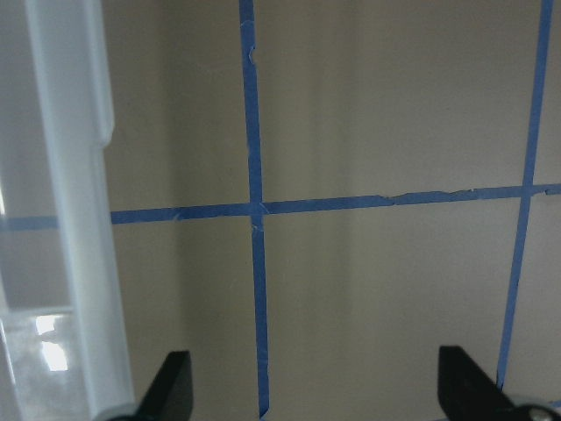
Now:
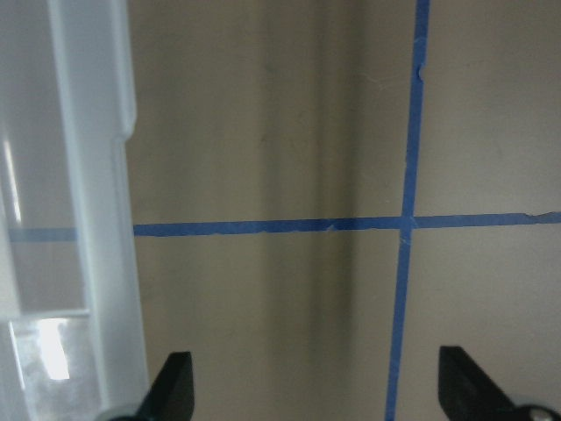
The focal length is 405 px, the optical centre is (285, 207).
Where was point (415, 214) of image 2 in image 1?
[264, 200]
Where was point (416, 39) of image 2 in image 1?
[243, 23]
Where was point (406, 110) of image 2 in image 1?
[241, 95]
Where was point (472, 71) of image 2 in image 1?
[305, 54]
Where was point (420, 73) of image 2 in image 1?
[251, 57]
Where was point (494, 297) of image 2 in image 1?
[357, 281]
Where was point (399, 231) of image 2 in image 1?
[250, 217]
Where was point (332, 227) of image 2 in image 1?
[179, 216]
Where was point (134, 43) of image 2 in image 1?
out of view
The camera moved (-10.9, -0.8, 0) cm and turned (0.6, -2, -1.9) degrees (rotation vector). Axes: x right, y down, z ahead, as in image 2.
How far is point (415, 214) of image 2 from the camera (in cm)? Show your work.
Same point in image 1: (264, 200)
Lens distortion: small
Corrected for the turn = (264, 200) rotated by (-0.6, 2, 1.9) degrees = (278, 204)
Shift in x = 278 - 415 = -137 px
Pixels from centre = 278 - 285 = -7 px
Depth = (focal length * move right - pixels from centre * move ahead) / shift = (405 * (-10.9) - (-7) * 0) / (-137) = (-4414.5 - 0) / (-137) = -4414.5 / (-137) = 32.2 cm
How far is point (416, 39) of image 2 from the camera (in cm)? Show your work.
Same point in image 1: (243, 23)
Lens distortion: small
Corrected for the turn = (243, 23) rotated by (-0.6, 2, 1.9) degrees = (263, 28)
Shift in x = 263 - 416 = -153 px
Pixels from centre = 263 - 285 = -22 px
Depth = (focal length * move right - pixels from centre * move ahead) / shift = (405 * (-10.9) - (-22) * 0) / (-153) = (-4414.5 - 0) / (-153) = -4414.5 / (-153) = 28.9 cm
